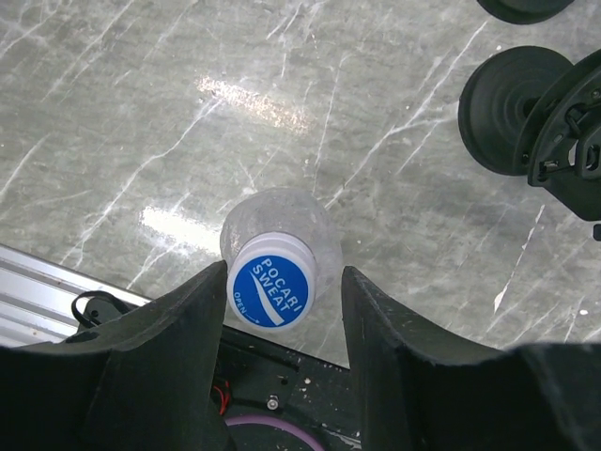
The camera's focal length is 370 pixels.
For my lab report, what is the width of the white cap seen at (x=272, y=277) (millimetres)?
28 millimetres
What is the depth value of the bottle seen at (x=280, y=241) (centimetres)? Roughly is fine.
12 centimetres
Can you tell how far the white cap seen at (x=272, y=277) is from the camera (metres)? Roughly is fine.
0.12 metres
